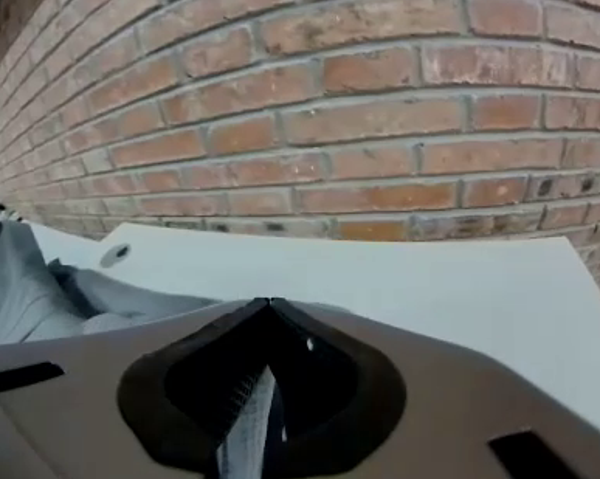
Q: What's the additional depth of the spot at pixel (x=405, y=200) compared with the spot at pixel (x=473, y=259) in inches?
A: About 2.9 inches.
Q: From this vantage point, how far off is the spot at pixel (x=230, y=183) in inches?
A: Roughly 14.2 inches from the viewpoint.
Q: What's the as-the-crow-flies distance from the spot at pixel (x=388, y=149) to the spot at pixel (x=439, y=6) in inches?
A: They're about 7.2 inches apart.
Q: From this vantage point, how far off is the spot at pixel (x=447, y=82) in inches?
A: That's 8.5 inches.
